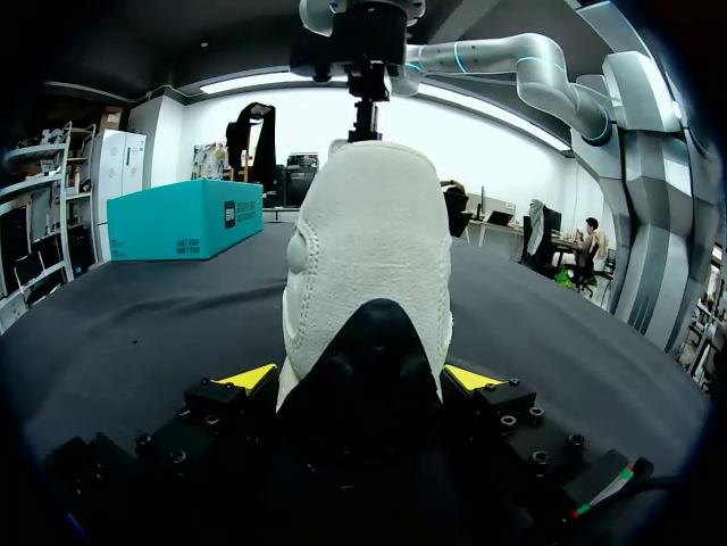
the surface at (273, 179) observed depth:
85.1 inches
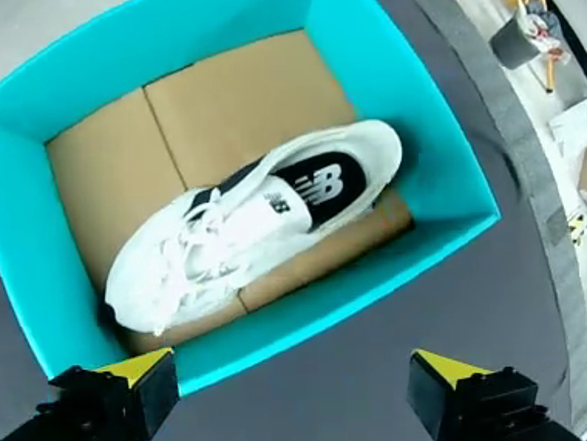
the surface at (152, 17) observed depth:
9.0 inches
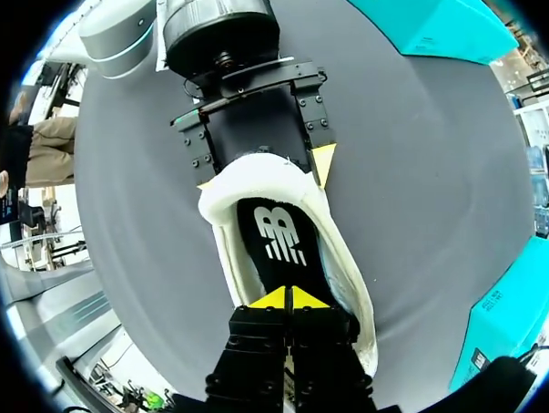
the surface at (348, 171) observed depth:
7.0 inches
